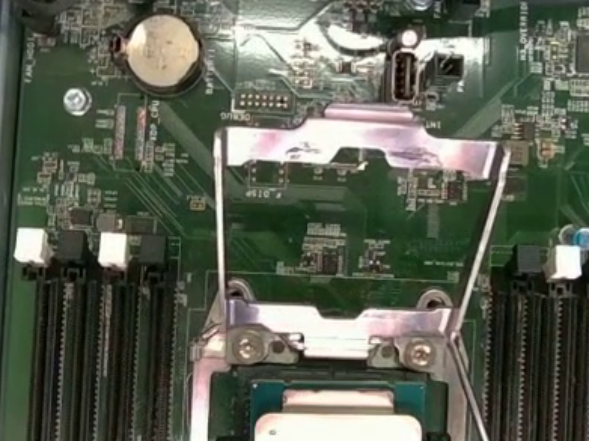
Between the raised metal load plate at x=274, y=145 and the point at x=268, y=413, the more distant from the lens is the point at x=268, y=413.
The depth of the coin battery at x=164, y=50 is sixteen centimetres.
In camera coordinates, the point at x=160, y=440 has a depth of sixteen centimetres.
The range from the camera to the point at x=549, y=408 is sixteen centimetres.
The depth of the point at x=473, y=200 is seventeen centimetres.
